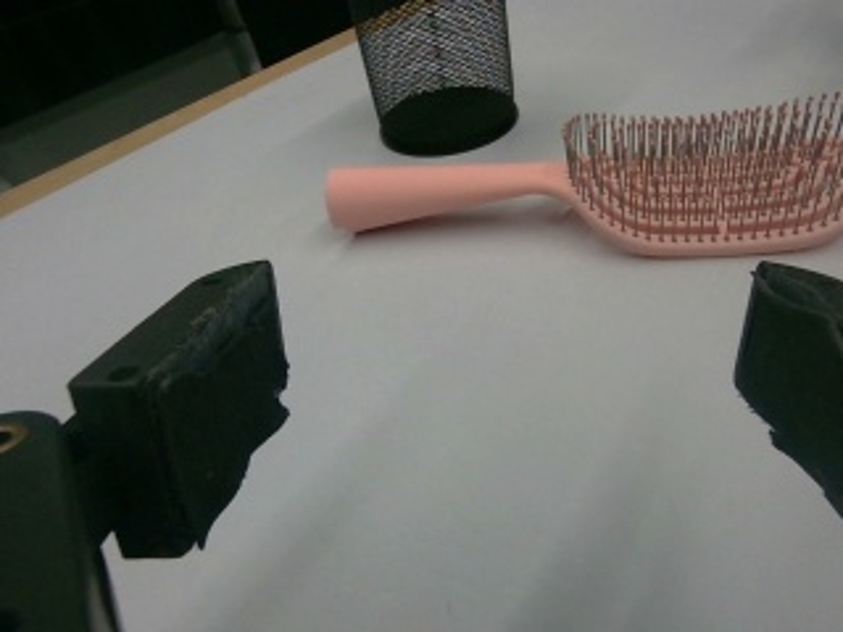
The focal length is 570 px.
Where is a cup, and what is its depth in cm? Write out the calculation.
Position in the image: (433, 43)
Opposite edges: (371, 80), (509, 65)
Size in the image = √((509 - 371)² + (80 - 65)²) = 139 px
Real size ≈ 7.6 cm
Depth = focal length × real size / size in the image = 570 × 7.6 / 139 = 31.2 cm
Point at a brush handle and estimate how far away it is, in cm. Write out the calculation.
Position in the image: (378, 196)
Opposite edges: (327, 201), (567, 189)
Size in the image = √((567 - 327)² + (201 - 189)²) = 240 px
Real size ≈ 10.5 cm
Depth = focal length × real size / size in the image = 570 × 10.5 / 240 = 24.9 cm
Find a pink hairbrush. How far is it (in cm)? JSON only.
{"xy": [752, 180], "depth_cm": 22.8}
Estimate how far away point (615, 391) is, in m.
0.18
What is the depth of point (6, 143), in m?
1.37
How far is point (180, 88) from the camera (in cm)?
162.4
